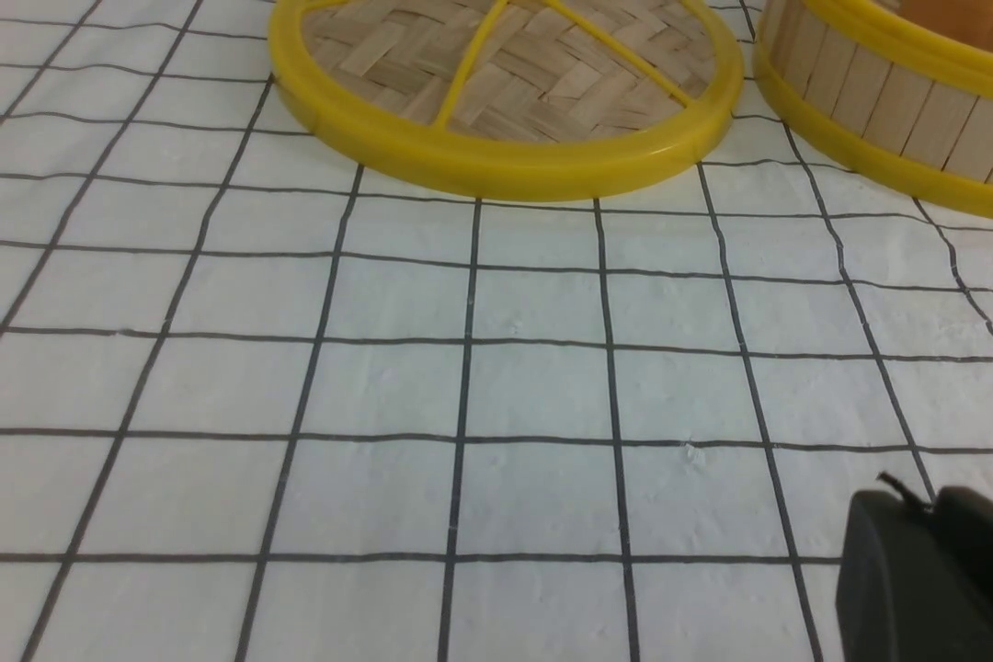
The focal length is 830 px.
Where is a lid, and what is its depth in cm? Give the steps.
Location: (553, 88)
Endpoints: (325, 71), (713, 71)
Span in pixels = 713 − 325 = 388 px
Actual span ≈ 17.7 cm
Depth = focal length × actual span / span in pixels = 830 × 17.7 / 388 = 37.9 cm
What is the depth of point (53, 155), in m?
0.34
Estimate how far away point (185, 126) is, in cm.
35.7
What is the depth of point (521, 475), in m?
0.25
